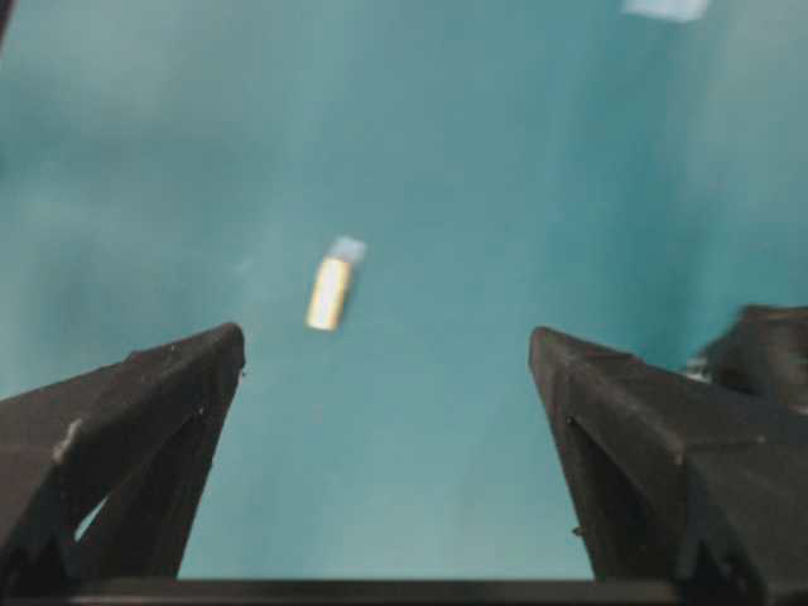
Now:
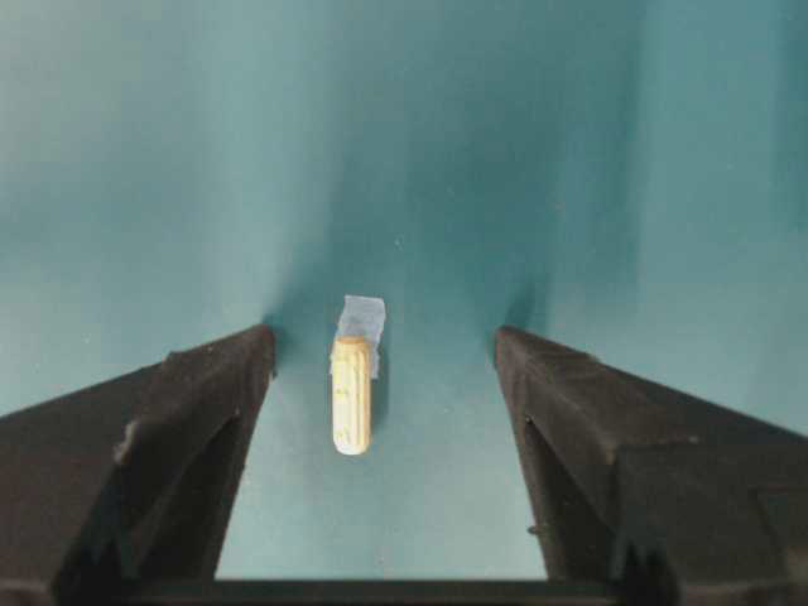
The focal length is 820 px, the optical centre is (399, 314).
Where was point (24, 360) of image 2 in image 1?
[128, 223]
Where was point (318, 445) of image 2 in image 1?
[295, 326]
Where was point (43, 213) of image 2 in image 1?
[175, 138]
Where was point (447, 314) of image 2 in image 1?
[396, 266]
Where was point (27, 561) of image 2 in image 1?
on the gripper
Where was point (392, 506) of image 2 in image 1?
[328, 379]
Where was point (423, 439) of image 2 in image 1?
[360, 340]
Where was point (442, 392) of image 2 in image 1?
[380, 312]
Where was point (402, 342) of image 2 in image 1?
[364, 275]
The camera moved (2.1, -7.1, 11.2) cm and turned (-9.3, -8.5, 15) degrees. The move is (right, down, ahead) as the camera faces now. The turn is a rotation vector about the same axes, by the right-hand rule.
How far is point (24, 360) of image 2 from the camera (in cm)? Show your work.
In image 1: (128, 223)
Lens distortion: small
Corrected for the turn = (128, 223) rotated by (9.3, 8.5, -15) degrees = (221, 150)
Disparity in y = 150 − 360 = -210 px
Pixels from centre = 150 − 314 = -164 px
Depth = (focal length × move down − pixels from centre × move ahead) / disparity = (820 × (-7.1) − (-164) × 11.2) / (-210) = (-5822 − (-1836.8)) / (-210) = -3985.2 / (-210) = 19.0 cm
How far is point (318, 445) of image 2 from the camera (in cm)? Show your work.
In image 1: (295, 326)
Lens distortion: small
Corrected for the turn = (295, 326) rotated by (9.3, 8.5, -15) degrees = (405, 205)
Disparity in y = 205 − 445 = -240 px
Pixels from centre = 205 − 314 = -109 px
Depth = (focal length × move down − pixels from centre × move ahead) / disparity = (820 × (-7.1) − (-109) × 11.2) / (-240) = (-5822 − (-1220.8)) / (-240) = -4601.2 / (-240) = 19.2 cm
